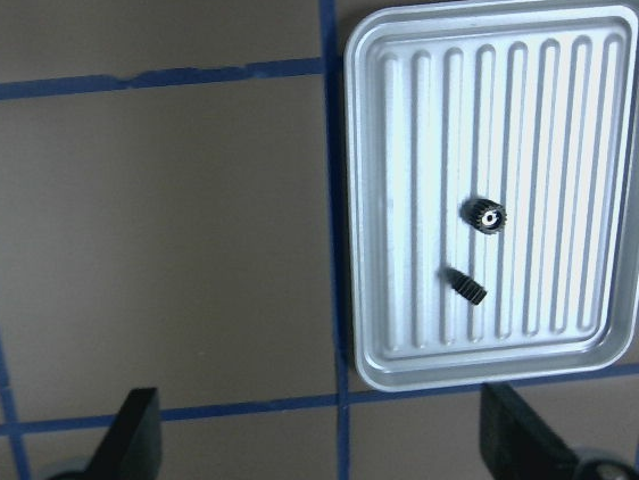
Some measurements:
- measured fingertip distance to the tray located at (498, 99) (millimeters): 248
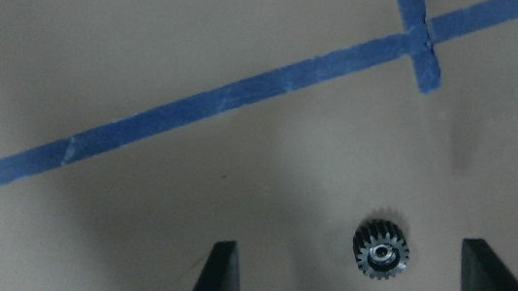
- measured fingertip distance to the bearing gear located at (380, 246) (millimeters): 30
